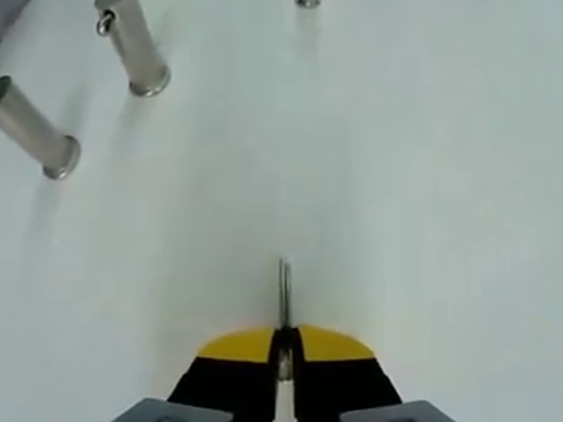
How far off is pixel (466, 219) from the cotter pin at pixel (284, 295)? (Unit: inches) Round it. Around 4 in, point to point.
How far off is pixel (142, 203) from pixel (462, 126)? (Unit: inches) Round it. Around 7 in, point to point.
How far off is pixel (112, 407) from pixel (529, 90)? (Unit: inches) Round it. Around 13 in, point to point.
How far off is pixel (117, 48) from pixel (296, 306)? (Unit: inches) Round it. Around 6 in, point to point.
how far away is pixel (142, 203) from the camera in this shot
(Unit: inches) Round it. Around 6 in.
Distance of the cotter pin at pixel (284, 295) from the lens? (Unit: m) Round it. Around 0.13 m.
